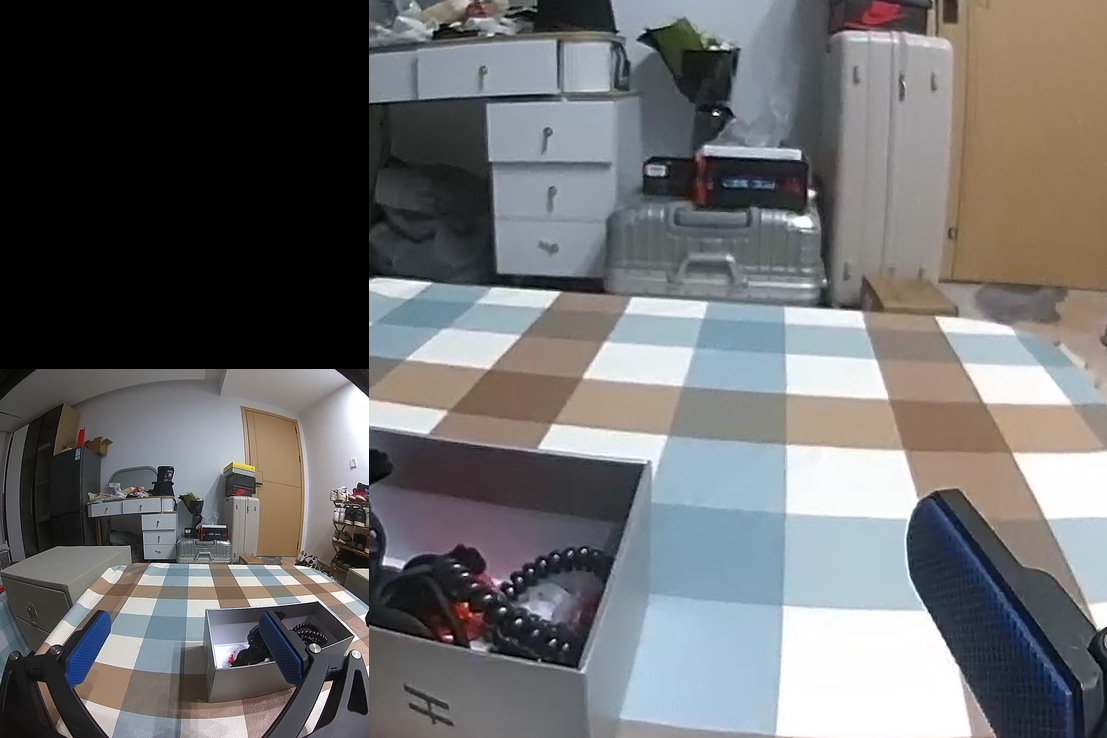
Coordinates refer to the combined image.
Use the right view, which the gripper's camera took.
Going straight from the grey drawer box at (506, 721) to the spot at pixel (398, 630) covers 4 centimeters.
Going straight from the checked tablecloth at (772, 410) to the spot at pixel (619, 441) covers 9 centimeters.
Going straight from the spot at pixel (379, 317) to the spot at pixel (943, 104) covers 139 centimeters.
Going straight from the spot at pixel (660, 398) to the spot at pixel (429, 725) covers 27 centimeters.
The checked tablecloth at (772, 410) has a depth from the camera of 40 centimeters.
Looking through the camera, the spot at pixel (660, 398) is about 41 centimeters away.
